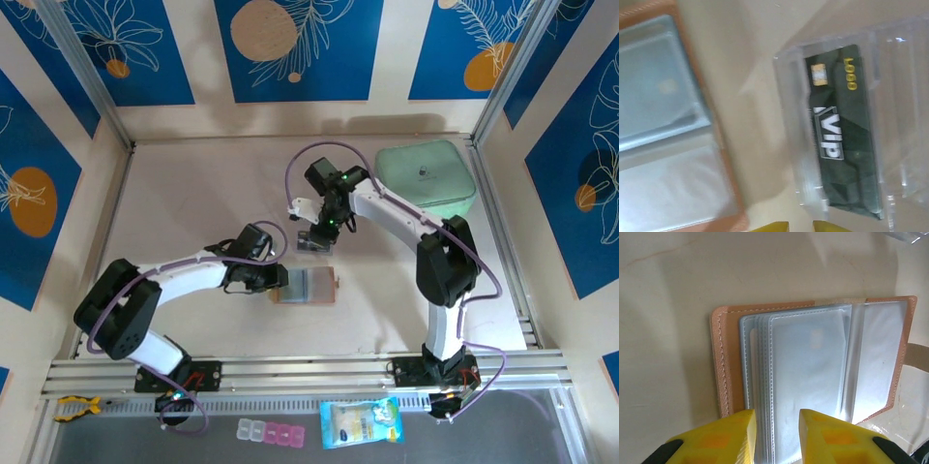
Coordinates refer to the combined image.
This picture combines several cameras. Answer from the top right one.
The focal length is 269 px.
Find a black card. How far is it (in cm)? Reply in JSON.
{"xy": [843, 132], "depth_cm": 14.1}
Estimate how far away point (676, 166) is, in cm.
18.7
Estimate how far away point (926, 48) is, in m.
0.161
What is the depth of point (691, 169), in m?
0.187
